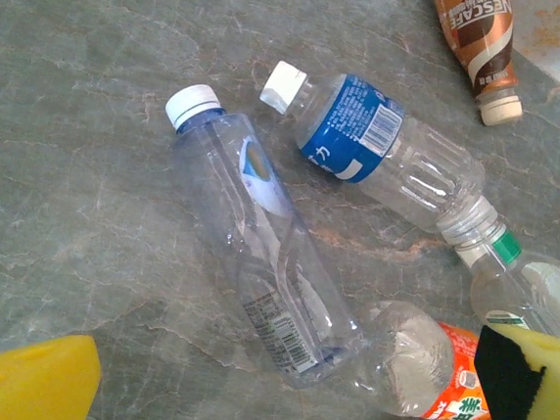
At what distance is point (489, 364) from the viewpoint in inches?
3.49

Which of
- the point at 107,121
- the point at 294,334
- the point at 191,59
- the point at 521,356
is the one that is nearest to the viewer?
the point at 521,356

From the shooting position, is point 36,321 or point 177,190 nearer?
point 36,321

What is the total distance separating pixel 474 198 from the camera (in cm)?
26.1

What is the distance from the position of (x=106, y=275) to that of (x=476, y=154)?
322mm

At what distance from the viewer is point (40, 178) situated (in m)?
0.225

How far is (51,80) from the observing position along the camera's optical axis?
9.52 inches

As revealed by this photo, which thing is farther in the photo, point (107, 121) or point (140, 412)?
point (107, 121)

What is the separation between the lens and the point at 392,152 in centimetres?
24.4

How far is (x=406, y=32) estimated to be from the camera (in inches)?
14.29

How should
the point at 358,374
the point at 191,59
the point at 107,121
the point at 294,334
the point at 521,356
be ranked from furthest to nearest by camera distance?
the point at 191,59, the point at 107,121, the point at 358,374, the point at 294,334, the point at 521,356

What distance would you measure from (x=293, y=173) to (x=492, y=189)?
0.641 ft

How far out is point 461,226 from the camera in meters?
0.272

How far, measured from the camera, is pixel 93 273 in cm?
22.2

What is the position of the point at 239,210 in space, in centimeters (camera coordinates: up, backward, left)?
(0.0, -21.0, 2.2)

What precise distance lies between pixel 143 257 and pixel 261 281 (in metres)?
0.079

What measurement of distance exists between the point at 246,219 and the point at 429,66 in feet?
0.863

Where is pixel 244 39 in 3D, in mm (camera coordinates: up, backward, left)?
(134, -299, 28)

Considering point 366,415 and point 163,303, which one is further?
point 366,415

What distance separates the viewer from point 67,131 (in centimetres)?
23.7

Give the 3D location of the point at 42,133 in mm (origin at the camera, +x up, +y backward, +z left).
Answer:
(46, -232, 144)

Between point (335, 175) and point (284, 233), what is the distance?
8.0 cm

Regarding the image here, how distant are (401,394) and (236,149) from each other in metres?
0.166
